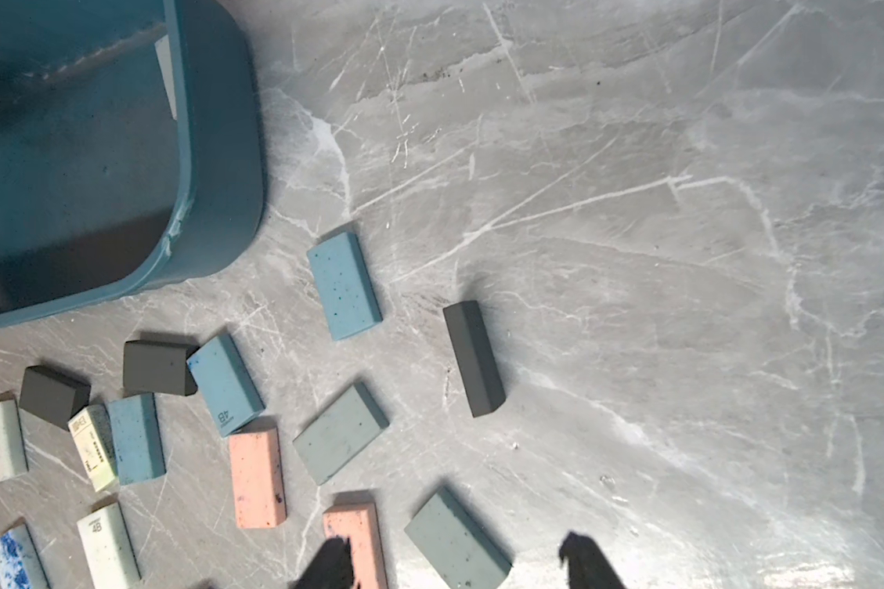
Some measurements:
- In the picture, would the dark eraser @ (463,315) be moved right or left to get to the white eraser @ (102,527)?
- left
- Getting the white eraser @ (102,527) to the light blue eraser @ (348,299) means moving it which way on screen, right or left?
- right
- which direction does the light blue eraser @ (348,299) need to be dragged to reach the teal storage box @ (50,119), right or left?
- left
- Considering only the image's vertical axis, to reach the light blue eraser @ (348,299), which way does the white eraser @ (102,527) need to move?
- up
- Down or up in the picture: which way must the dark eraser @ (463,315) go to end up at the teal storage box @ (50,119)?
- up
